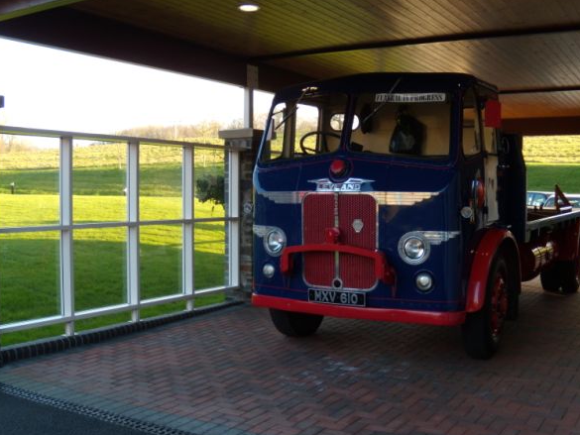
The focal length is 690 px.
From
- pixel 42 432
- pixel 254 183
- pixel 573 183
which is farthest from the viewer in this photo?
pixel 573 183

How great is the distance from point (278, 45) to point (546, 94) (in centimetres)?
677

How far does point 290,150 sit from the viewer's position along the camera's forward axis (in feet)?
23.3

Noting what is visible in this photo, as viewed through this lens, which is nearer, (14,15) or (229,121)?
(14,15)

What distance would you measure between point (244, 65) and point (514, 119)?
975 cm

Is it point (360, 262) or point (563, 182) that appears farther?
point (563, 182)

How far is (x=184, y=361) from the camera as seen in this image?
6531 millimetres

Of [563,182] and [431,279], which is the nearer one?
[431,279]

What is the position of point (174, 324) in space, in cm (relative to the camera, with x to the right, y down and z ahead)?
(-137, 127, 820)

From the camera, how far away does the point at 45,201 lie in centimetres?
691

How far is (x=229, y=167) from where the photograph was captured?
9.42 meters

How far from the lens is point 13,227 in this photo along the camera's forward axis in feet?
21.0

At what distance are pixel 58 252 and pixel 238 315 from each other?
2.59 m

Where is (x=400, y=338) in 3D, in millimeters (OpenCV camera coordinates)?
(1208, 1327, 7577)

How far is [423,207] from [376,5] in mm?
2451

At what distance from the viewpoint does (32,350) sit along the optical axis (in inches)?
260

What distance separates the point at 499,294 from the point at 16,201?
4.78 m

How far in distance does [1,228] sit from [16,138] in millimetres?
875

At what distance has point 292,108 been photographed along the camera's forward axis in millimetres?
7179

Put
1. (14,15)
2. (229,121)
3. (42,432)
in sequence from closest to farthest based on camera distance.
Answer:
(42,432)
(14,15)
(229,121)

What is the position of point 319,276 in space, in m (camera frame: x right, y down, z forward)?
(0.28, 0.56, 6.46)

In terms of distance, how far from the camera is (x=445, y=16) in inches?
301

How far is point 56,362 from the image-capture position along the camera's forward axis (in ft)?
21.1
